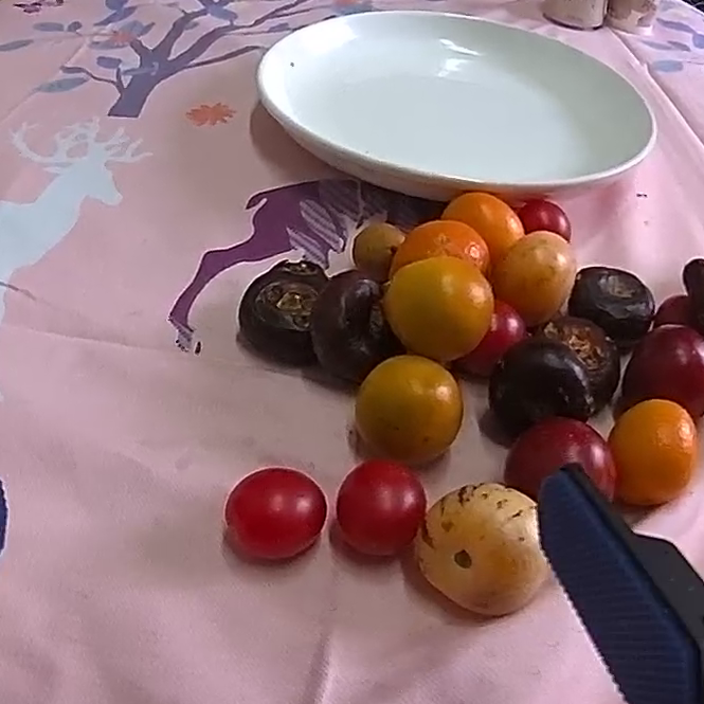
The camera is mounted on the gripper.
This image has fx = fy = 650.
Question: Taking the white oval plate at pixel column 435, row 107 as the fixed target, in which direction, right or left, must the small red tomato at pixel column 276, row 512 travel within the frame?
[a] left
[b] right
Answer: [b] right

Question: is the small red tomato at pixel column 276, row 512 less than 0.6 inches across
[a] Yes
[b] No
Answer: [b] No

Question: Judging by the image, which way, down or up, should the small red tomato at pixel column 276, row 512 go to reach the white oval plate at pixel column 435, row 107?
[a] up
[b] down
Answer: [a] up

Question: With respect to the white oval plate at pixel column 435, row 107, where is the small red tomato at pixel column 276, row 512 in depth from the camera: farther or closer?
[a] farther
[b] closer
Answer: [b] closer

